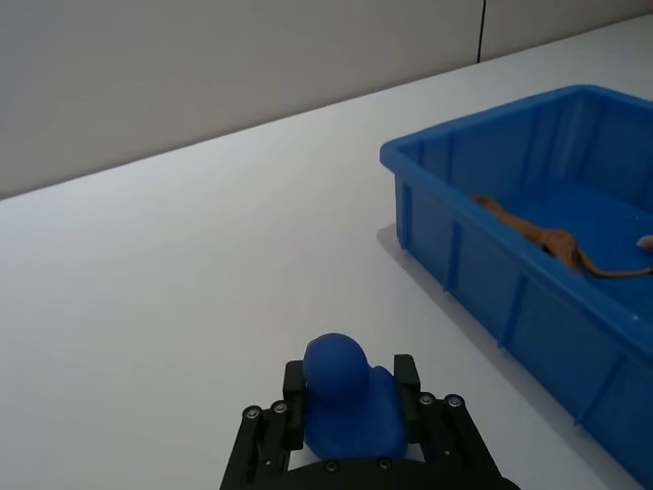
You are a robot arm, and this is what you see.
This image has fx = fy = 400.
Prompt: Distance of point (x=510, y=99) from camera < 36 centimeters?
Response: no

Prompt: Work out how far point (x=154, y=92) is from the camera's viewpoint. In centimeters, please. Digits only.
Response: 40.3

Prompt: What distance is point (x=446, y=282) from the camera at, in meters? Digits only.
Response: 0.232

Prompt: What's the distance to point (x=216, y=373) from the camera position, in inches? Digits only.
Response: 8.2

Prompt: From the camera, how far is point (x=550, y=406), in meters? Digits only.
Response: 0.182

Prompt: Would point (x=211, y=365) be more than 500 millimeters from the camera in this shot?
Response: no

